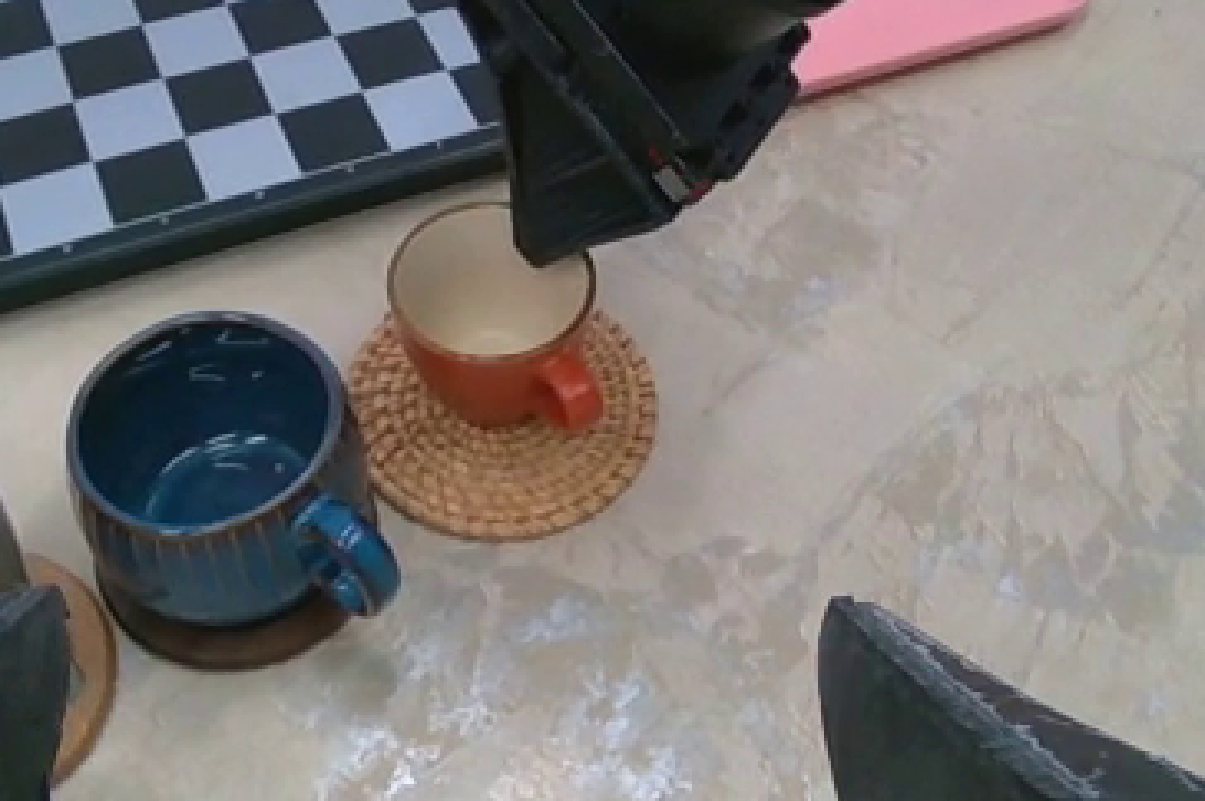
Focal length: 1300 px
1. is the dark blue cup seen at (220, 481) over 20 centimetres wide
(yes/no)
no
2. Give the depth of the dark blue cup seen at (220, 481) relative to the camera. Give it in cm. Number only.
41
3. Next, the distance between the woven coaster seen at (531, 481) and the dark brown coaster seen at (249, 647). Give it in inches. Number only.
4
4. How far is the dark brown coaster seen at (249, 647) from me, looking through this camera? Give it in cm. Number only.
39
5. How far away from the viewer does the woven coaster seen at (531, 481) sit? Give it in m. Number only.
0.43
